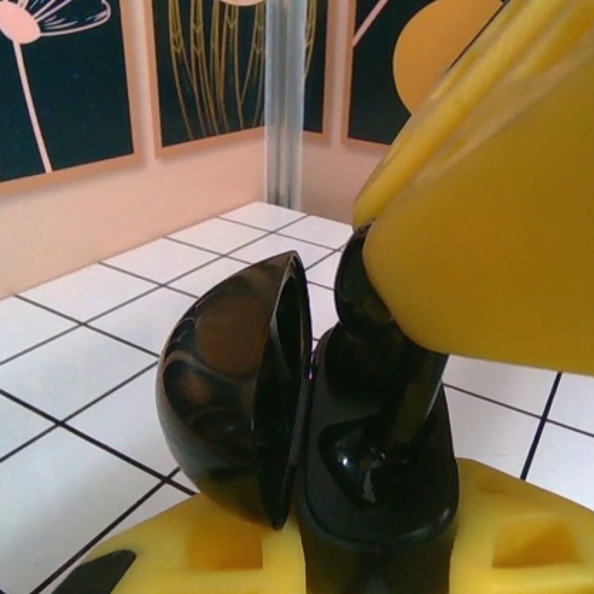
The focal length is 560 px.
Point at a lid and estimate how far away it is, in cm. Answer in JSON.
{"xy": [232, 382], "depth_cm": 6.4}
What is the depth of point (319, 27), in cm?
79.4
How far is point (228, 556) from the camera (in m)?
0.067
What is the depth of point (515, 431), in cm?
42.7
